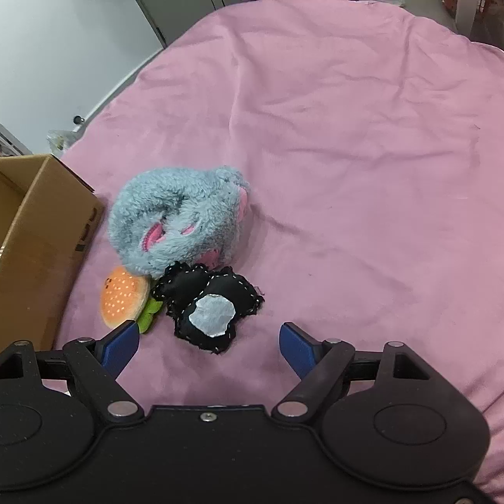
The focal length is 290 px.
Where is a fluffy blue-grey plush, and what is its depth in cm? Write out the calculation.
Position in the image: (179, 198)
Edges: (108, 224), (237, 221)
Size in the image = √((237 − 108)² + (224 − 221)²) = 129 px
True size ≈ 8.4 cm
Distance = focal length × true size ÷ size in the image = 290 × 8.4 ÷ 129 = 18.9 cm
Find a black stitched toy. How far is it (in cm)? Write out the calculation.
Position in the image: (205, 301)
Edges: (175, 335), (230, 267)
Size in the image = √((230 − 175)² + (335 − 267)²) = 87 px
True size ≈ 5.5 cm
Distance = focal length × true size ÷ size in the image = 290 × 5.5 ÷ 87 = 18.3 cm
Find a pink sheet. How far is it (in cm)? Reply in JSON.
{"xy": [365, 123], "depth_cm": 21.0}
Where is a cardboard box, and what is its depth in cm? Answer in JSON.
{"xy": [24, 228], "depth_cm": 20.2}
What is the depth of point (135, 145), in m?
0.313
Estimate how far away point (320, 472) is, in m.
0.037
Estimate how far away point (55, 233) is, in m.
0.232
